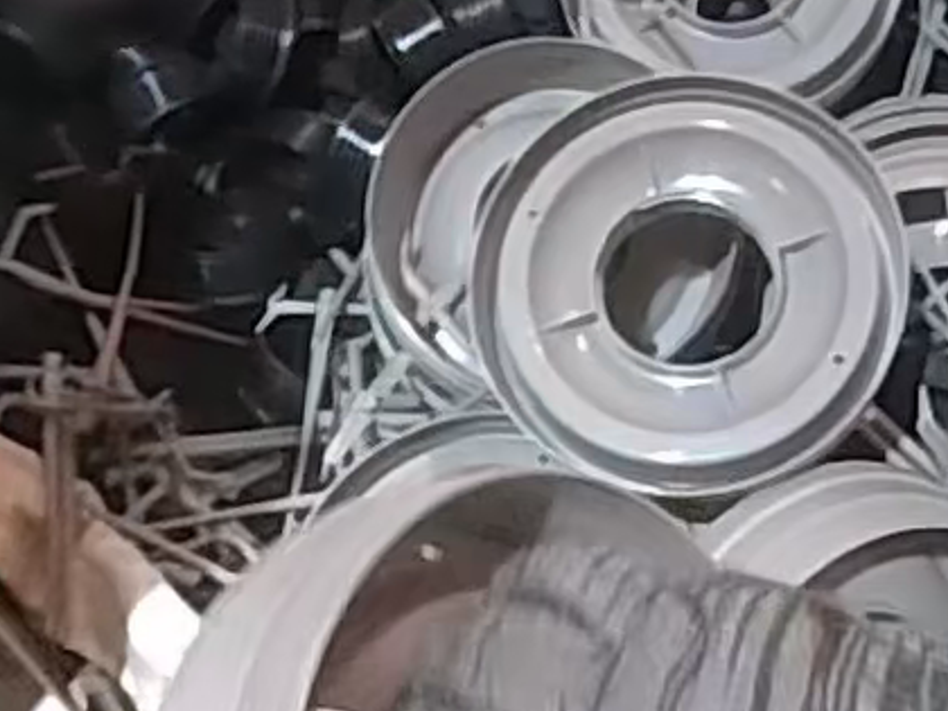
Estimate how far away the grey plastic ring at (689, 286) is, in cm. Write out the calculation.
Edge pixels: (468, 286), (910, 286)
Actual size ≈ 17.1 cm
Apparent size = 910 − 468 = 442 px
Focal length ≈ 1480 px
Distance from the camera = focal length × actual size ÷ apparent size = 1480 × 17.1 ÷ 442 = 57.3 cm
